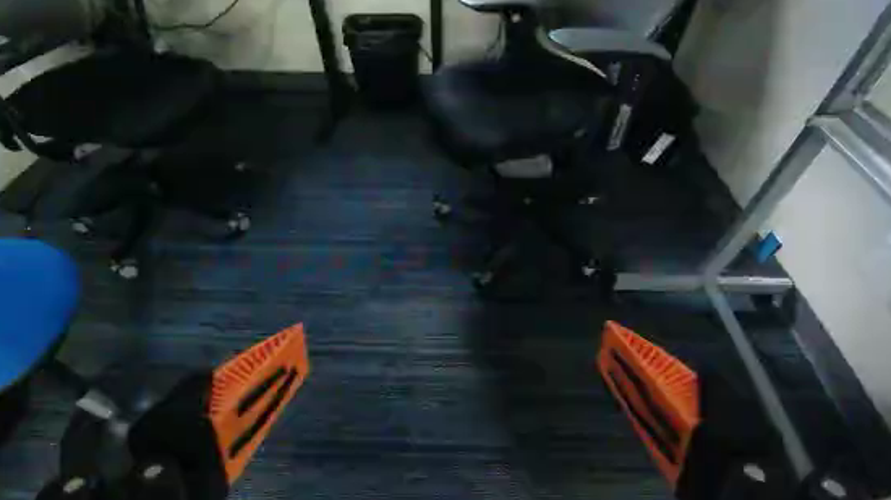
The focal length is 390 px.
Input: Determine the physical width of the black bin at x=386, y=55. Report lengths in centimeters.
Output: approximately 33.2 centimeters
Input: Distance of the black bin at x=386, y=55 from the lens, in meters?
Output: approximately 1.834 meters
